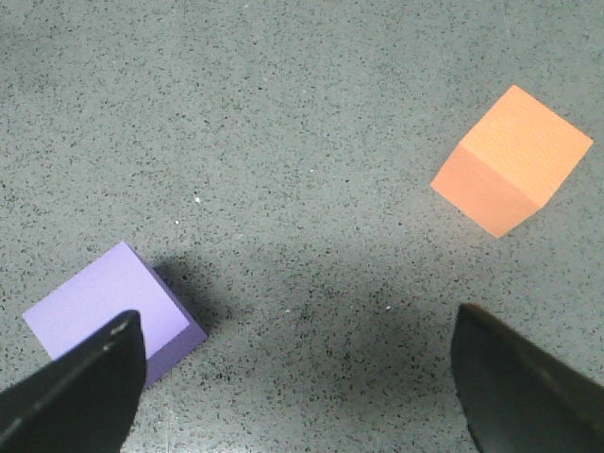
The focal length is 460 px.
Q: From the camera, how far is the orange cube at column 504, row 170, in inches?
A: 10.9
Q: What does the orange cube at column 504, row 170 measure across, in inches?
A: 2.3
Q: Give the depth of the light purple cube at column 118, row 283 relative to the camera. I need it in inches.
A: 9.6
